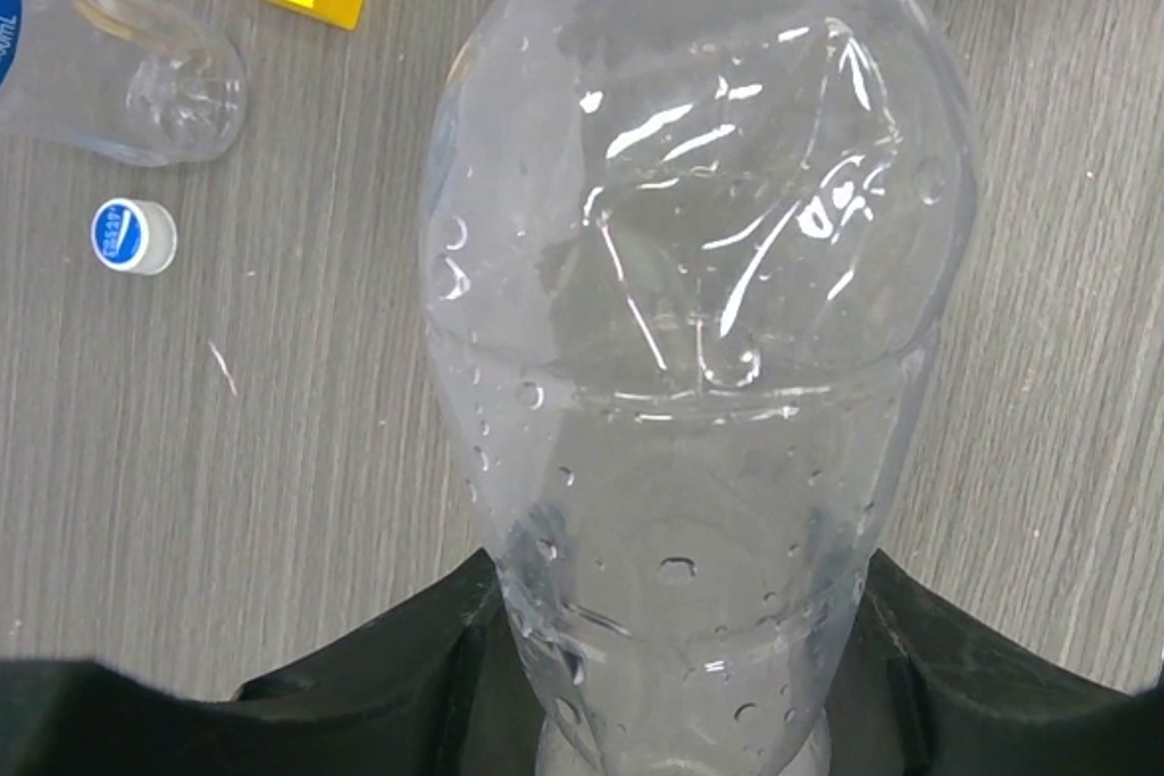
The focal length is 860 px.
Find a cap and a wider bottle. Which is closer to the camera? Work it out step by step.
Cap: at (131, 232), depth ≈ 34.6 cm
Wider bottle: at (14, 44), depth ≈ 25.0 cm
Depths: 25.0 < 34.6
Closer: wider bottle
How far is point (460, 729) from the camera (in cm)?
7.9
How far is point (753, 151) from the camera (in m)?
0.069
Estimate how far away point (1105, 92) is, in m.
0.263
